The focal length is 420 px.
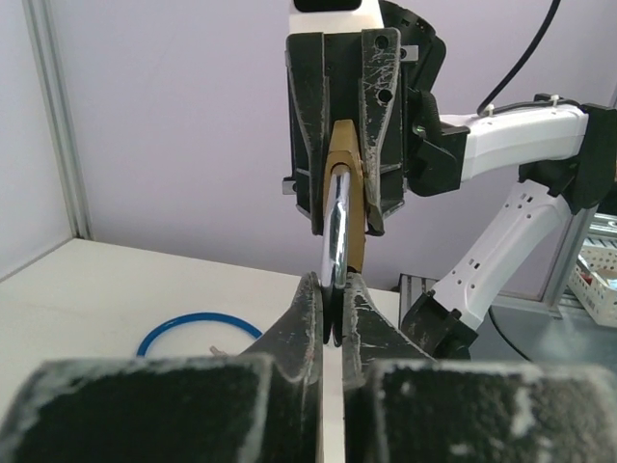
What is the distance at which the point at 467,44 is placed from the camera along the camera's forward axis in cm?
67.1

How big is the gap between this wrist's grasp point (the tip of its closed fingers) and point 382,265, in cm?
73.5

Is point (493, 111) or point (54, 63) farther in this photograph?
point (54, 63)

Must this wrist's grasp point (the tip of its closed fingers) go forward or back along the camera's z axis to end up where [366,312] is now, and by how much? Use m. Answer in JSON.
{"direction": "back", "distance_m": 0.045}

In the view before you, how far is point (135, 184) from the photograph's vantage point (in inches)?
35.85

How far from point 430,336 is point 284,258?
46.2 cm

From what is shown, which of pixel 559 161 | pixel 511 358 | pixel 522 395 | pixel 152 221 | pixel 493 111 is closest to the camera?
pixel 522 395

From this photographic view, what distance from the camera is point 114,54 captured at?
805 mm

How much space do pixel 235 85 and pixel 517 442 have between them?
2.684ft

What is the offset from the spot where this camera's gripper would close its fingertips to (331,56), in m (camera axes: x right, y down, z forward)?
(0.003, -0.117, 0.084)

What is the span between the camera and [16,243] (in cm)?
83.3

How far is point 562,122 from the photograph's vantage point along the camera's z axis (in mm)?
417

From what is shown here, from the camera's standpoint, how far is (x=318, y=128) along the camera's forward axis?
213 mm

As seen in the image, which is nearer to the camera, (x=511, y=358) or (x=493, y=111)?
(x=493, y=111)

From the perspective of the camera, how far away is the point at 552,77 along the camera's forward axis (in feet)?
2.175

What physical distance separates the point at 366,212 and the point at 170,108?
29.15 inches

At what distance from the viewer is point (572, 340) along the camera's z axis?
0.698 m

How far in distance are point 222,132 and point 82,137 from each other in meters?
0.306

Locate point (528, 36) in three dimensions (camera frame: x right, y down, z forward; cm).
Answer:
(36.0, -31.9, 64.7)

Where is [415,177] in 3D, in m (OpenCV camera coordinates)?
(0.090, -0.045, 0.338)

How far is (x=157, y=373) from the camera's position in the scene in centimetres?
3.5

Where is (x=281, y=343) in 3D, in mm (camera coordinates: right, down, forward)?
(-5, 23, 86)

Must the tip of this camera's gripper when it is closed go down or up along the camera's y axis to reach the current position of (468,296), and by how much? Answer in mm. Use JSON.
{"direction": "down", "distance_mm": 61}

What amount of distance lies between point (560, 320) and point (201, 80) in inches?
32.21

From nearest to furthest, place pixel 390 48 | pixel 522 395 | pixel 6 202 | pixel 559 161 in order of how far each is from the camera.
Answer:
pixel 522 395, pixel 390 48, pixel 559 161, pixel 6 202

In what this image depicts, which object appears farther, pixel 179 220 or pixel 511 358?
pixel 179 220

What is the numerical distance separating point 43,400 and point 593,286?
0.926 m
